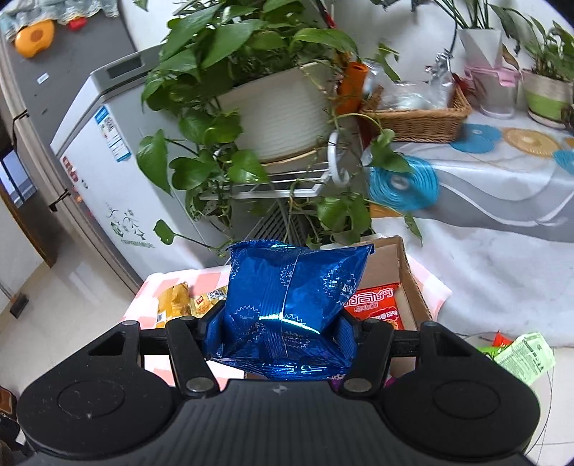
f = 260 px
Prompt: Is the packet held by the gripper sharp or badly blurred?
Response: The packet is fairly sharp, not badly blurred.

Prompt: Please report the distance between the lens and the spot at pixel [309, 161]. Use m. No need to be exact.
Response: About 0.37 metres.

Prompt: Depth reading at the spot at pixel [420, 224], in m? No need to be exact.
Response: About 0.39 metres.

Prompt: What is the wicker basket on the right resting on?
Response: The wicker basket is resting on a surface covered with a patterned cloth.

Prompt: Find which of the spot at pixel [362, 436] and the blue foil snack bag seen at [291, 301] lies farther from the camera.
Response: The blue foil snack bag seen at [291, 301].

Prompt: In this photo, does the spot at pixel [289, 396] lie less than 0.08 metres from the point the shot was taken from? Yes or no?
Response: Yes.

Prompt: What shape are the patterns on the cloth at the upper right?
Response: Round, like circles

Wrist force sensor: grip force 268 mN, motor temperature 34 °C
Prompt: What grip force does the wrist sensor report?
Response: The reported grip force is 268 mN.

